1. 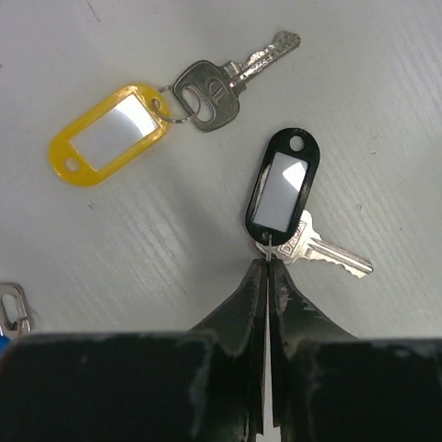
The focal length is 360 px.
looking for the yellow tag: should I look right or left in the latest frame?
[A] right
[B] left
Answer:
[B] left
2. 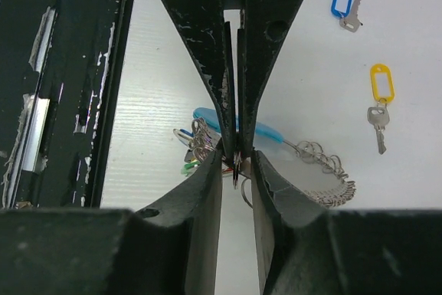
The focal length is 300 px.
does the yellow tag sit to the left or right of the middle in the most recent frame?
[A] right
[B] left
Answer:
[A] right
